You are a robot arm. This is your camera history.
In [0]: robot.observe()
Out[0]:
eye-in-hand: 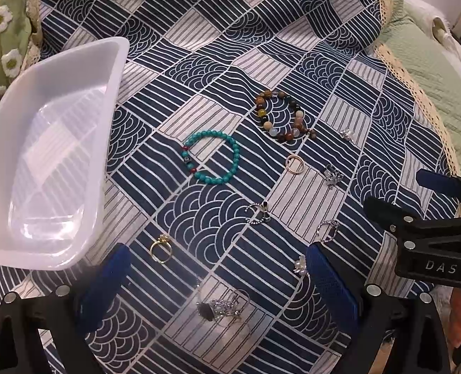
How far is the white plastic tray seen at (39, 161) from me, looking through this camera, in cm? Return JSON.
{"answer_cm": 20.0}
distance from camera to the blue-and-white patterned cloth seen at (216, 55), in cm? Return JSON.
{"answer_cm": 29.5}
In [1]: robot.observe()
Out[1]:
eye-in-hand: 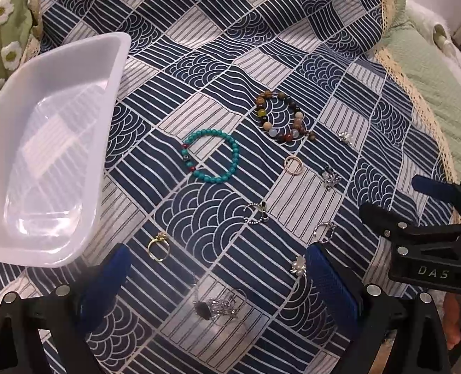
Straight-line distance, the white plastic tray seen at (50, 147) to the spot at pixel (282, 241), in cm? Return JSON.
{"answer_cm": 29.3}
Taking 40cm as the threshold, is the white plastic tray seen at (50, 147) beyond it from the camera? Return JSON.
{"answer": false}
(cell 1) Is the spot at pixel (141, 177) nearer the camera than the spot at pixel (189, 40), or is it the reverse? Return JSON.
{"answer": "spot at pixel (141, 177)"}
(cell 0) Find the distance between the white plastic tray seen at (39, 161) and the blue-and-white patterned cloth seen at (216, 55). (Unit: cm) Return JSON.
{"answer_cm": 30.0}
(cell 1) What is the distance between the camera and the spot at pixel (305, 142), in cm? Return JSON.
{"answer_cm": 24.7}
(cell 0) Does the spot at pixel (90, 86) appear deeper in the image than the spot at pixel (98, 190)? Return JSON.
{"answer": true}
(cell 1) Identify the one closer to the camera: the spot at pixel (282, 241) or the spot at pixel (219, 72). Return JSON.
{"answer": "spot at pixel (282, 241)"}
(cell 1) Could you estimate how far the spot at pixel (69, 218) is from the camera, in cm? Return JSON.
{"answer_cm": 17.6}
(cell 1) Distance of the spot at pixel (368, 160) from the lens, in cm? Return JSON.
{"answer_cm": 25.1}
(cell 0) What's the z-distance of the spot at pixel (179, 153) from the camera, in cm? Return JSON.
{"answer_cm": 22.0}
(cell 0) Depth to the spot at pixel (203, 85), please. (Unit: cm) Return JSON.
{"answer_cm": 26.6}
